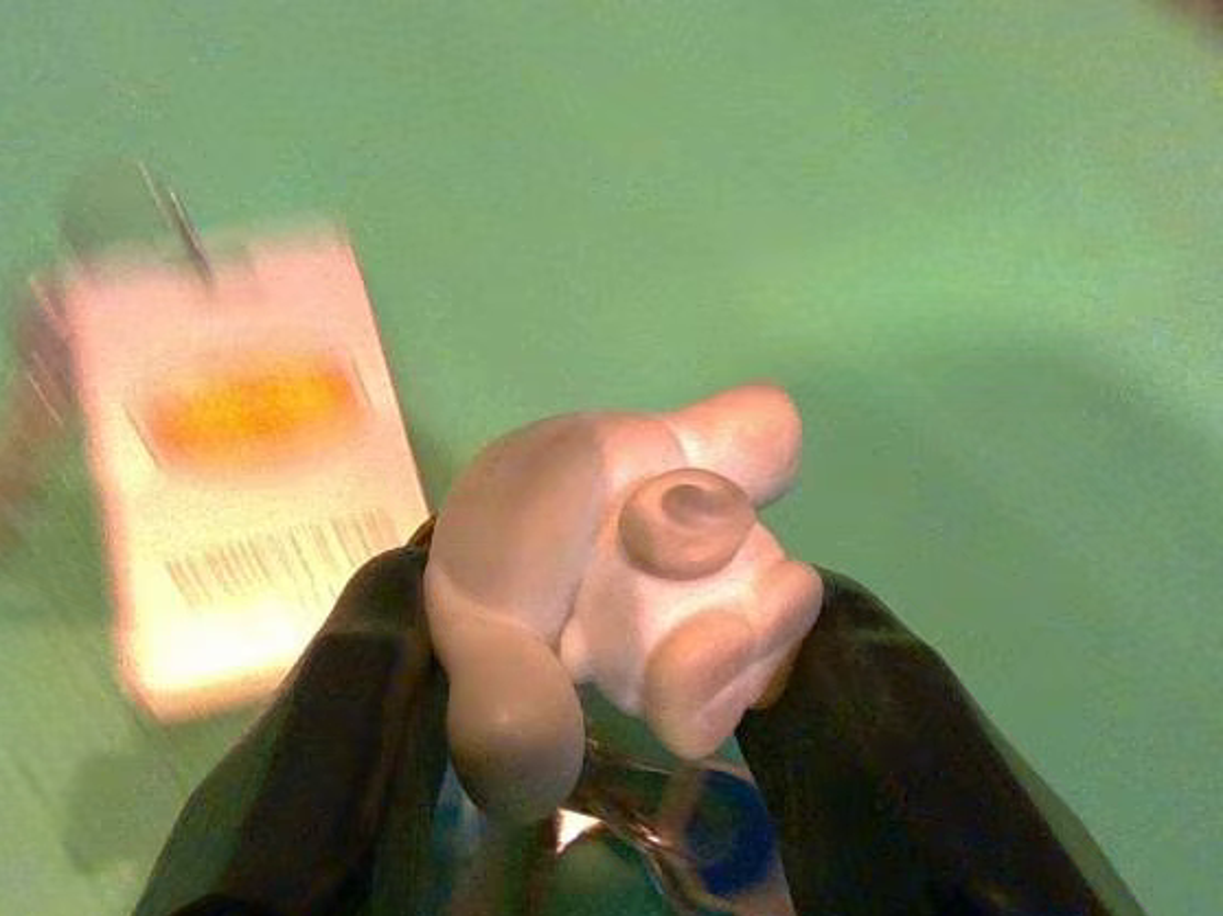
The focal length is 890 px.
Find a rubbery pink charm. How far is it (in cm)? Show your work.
Pixel: (606, 557)
Edge pixels: (433, 636), (816, 573)
Size in pixels = sqrt((816 - 433)^2 + (636 - 573)^2) = 388 px
Actual size ≈ 3.6 cm
Depth = focal length * actual size / size in pixels = 890 * 3.6 / 388 = 8.3 cm
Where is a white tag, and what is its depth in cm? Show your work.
Pixel: (250, 459)
Edge pixels: (104, 498), (407, 449)
Size in pixels = sqrt((407 - 104)^2 + (498 - 449)^2) = 307 px
Actual size ≈ 4.8 cm
Depth = focal length * actual size / size in pixels = 890 * 4.8 / 307 = 13.9 cm
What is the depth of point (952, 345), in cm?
17.6
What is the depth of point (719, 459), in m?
0.089
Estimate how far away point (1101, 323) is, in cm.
18.0
